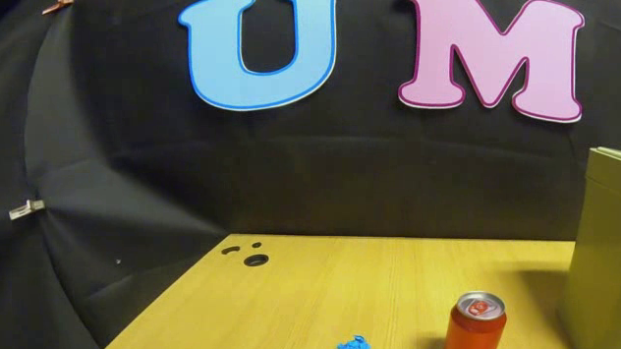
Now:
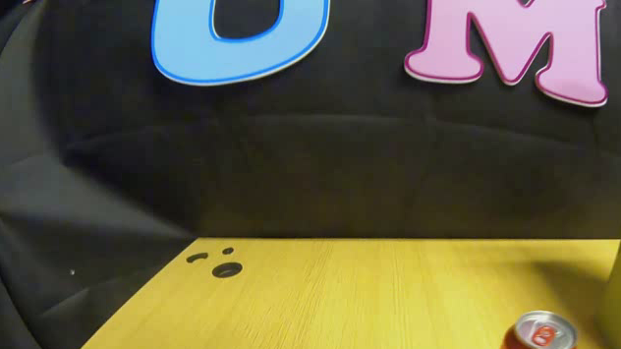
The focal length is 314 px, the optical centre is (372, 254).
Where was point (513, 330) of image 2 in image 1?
[456, 306]
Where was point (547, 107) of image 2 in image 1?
[525, 125]
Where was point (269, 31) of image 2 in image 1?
[288, 67]
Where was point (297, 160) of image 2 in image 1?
[313, 172]
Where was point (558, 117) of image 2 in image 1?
[535, 133]
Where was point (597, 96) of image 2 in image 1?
[572, 113]
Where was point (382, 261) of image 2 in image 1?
[382, 256]
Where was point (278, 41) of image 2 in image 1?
[296, 75]
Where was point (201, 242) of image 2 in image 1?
[234, 237]
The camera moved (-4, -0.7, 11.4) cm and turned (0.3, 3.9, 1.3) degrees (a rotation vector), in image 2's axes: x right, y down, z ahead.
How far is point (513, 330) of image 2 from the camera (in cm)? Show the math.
In image 1: (456, 306)
Lens distortion: too large to triangulate
Depth ≈ 23.2 cm
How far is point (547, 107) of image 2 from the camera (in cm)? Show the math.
In image 1: (525, 125)
Lens distortion: too large to triangulate
Depth ≈ 41.0 cm
